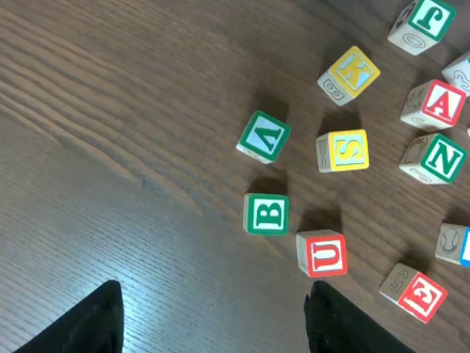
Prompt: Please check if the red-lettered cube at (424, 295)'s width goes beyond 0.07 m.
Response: no

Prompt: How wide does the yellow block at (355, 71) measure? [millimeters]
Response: roughly 30 mm

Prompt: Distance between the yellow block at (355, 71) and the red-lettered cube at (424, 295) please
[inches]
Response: Around 7.0 in.

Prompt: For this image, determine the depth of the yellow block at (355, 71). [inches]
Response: Depth: 10.4 in.

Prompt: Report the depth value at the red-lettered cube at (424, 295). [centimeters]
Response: It's 26.2 cm away.

